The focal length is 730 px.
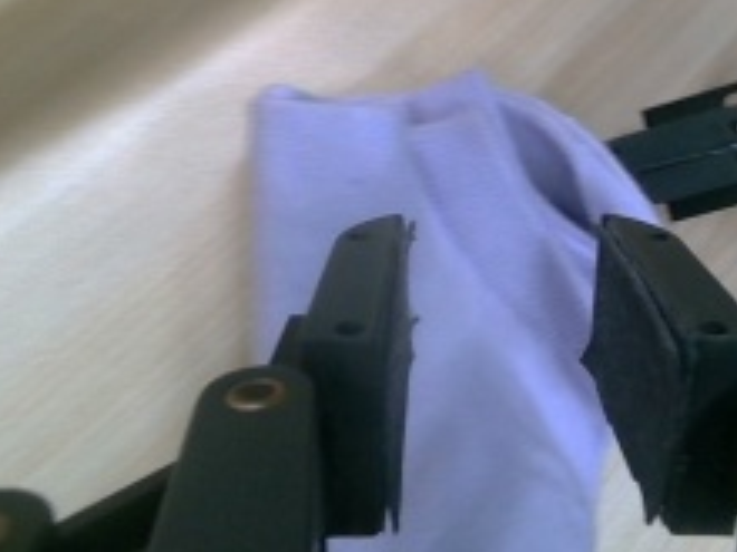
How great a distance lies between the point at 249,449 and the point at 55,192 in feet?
0.332

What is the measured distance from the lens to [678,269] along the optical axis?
0.084 m

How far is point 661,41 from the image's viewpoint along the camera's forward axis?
0.191 meters

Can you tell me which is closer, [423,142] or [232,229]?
[423,142]

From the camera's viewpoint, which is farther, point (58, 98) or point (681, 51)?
point (681, 51)

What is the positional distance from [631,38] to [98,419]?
160 millimetres

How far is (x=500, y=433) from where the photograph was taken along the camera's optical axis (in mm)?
125

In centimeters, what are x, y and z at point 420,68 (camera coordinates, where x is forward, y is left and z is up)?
(17.0, -1.3, 4.9)

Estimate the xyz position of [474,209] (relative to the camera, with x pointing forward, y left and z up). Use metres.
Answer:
(0.133, -0.020, 0.012)

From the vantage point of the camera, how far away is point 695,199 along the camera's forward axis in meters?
0.156

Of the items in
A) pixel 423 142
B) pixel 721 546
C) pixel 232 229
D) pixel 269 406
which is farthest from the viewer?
pixel 721 546

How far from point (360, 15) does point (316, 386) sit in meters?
0.116

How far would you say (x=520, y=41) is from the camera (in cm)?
17.8

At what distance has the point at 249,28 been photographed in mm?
158

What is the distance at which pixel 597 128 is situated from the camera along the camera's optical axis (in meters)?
0.184

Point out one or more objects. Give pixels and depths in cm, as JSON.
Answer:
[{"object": "sock", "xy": [393, 165], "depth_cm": 13.0}]

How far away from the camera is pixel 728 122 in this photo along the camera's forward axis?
0.146m
